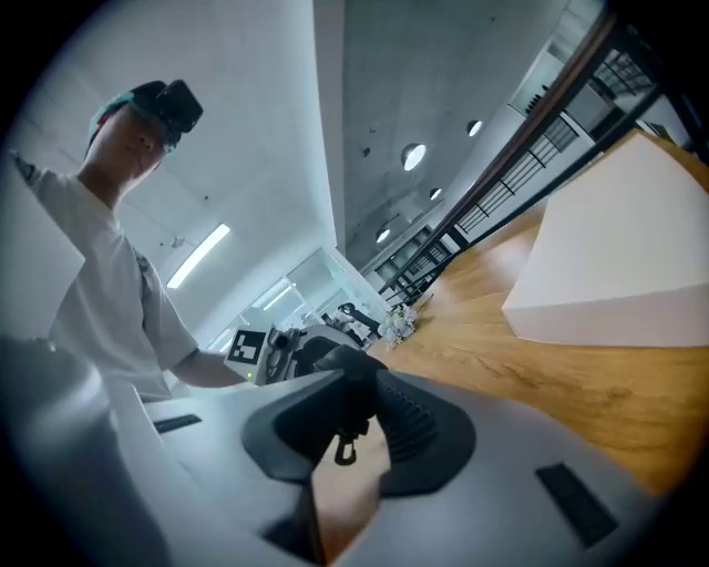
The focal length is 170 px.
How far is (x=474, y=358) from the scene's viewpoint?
0.22m

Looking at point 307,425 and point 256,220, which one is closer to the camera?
point 307,425

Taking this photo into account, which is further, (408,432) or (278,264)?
(278,264)

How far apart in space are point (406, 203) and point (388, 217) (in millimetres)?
852

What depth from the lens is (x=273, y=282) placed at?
2.91 metres

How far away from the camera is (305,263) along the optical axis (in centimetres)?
303.8

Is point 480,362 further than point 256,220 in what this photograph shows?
No

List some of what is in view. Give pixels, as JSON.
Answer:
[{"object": "small metal clasp", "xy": [346, 450]}, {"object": "case", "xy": [331, 358]}]

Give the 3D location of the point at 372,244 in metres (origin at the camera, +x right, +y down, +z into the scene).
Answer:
(0.502, -1.430, 5.258)

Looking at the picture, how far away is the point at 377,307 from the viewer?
2941 mm

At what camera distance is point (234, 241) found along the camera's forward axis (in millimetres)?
2172

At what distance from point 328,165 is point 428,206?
16.357 feet

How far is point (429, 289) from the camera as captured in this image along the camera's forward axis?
84.1cm

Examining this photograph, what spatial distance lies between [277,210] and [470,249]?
2572mm

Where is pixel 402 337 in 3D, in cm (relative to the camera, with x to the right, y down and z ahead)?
(15.4, 16.4, 54.4)

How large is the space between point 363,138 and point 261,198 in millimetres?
2029

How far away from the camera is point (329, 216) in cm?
230.4

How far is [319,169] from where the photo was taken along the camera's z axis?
1533mm
